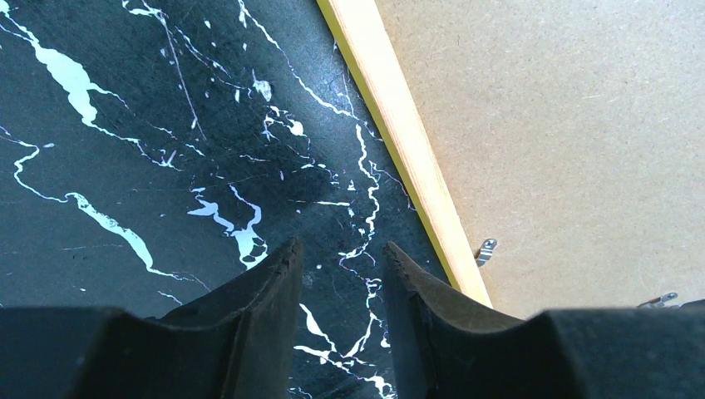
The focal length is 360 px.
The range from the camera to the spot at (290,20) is 5.5 inches.
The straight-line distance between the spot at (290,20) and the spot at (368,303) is 6.6 inches.
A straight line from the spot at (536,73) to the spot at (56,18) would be 7.8 inches long.
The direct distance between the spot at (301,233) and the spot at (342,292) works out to 2.1 inches.
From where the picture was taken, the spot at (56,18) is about 4.7 inches away.
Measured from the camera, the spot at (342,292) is 8.6 inches away.
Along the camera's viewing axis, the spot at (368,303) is 9.1 inches out.
